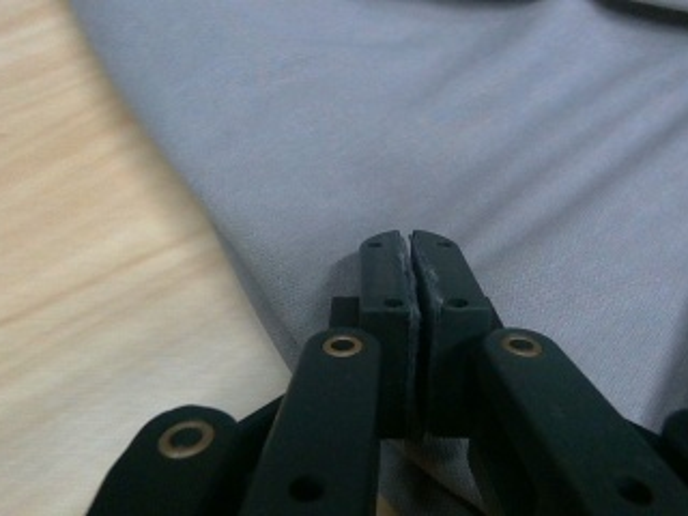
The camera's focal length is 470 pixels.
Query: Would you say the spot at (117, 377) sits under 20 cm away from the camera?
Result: Yes
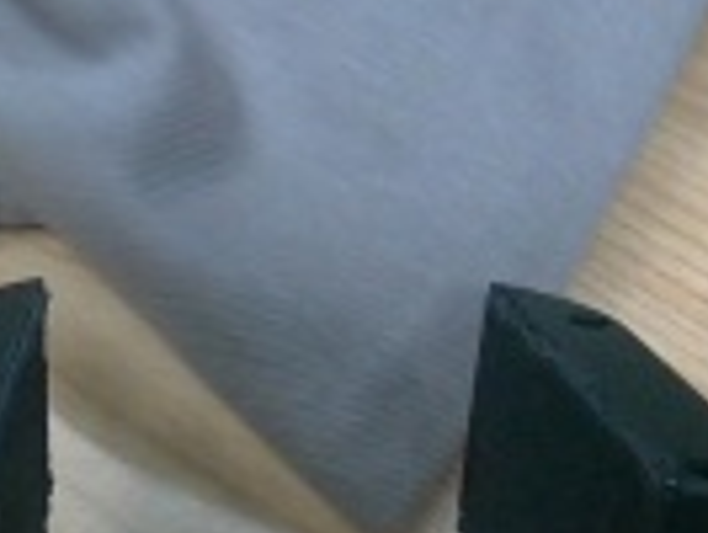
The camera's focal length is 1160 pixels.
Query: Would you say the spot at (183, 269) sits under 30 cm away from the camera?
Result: Yes
